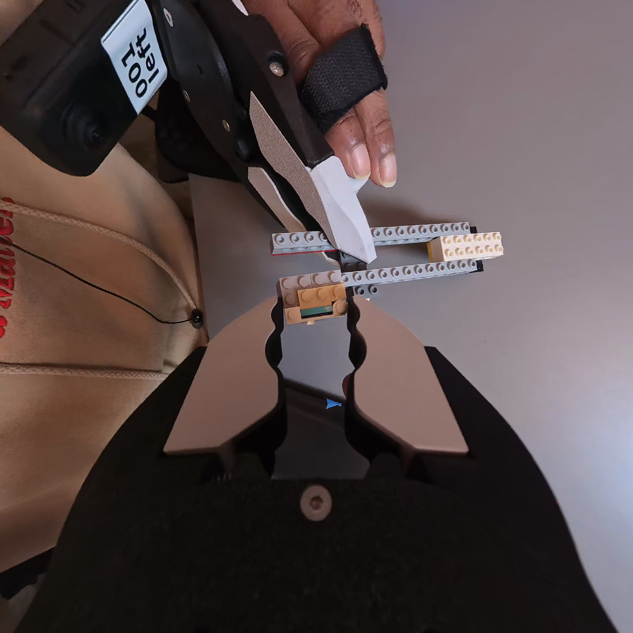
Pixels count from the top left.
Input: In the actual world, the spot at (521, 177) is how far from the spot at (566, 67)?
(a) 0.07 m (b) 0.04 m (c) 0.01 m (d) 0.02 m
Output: a
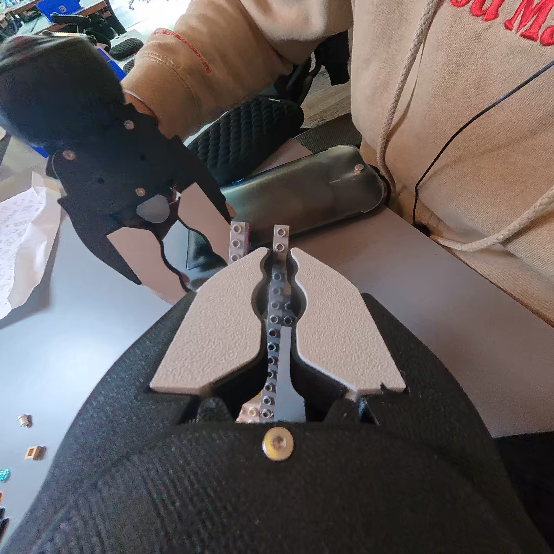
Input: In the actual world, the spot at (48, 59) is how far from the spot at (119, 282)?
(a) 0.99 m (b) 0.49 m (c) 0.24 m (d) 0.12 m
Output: c
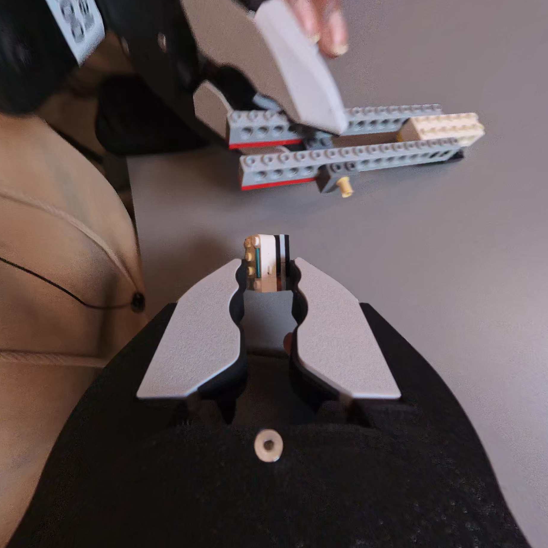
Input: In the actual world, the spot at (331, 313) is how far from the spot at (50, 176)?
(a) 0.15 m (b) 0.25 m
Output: b
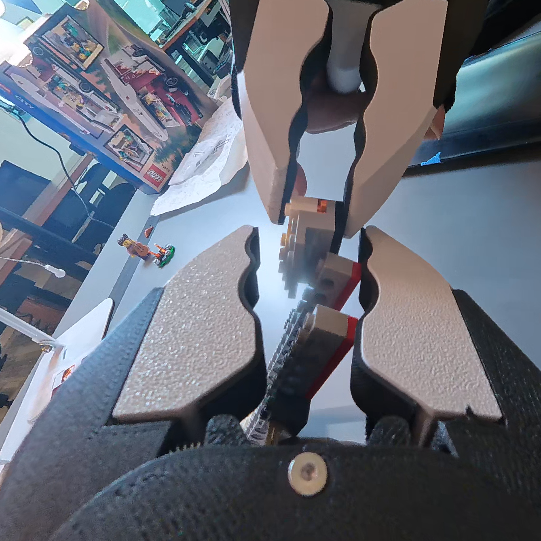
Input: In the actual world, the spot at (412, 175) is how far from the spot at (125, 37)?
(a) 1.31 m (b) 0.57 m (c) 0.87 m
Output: b
